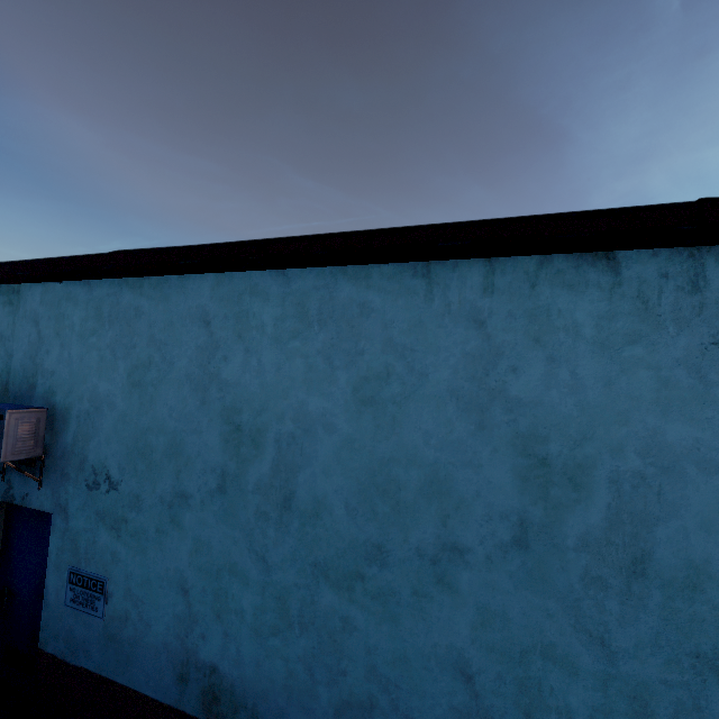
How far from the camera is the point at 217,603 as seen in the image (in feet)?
10.5

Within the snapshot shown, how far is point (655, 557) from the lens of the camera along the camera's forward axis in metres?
2.23

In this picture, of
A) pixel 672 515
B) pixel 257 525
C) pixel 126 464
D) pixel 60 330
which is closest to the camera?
pixel 672 515

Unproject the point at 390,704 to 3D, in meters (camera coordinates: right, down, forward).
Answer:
(0.23, 2.56, 2.67)

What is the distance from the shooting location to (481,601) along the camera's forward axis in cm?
253

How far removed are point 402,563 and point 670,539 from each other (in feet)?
5.64

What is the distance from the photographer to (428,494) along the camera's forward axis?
270cm

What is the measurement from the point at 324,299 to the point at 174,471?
7.23ft

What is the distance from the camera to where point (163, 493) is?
11.4ft

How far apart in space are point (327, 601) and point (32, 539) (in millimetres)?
3893

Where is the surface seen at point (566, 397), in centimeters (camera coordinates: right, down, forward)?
(142, 26, 246)

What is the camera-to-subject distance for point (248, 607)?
10.2 feet

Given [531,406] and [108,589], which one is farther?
[108,589]

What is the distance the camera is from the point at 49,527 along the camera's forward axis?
13.7 ft

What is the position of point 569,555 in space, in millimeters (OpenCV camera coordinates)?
(1388, 1298, 2381)

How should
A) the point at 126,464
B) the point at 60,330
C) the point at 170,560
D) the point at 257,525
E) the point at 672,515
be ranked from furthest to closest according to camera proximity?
the point at 60,330
the point at 126,464
the point at 170,560
the point at 257,525
the point at 672,515

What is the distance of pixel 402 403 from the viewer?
2.81 m

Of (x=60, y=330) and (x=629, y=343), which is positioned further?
(x=60, y=330)

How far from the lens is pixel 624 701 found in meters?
2.23

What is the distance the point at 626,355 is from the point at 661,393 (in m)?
0.30

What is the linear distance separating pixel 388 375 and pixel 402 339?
12.1 inches

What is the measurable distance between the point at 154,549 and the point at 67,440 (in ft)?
5.34

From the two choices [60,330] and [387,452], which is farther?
[60,330]
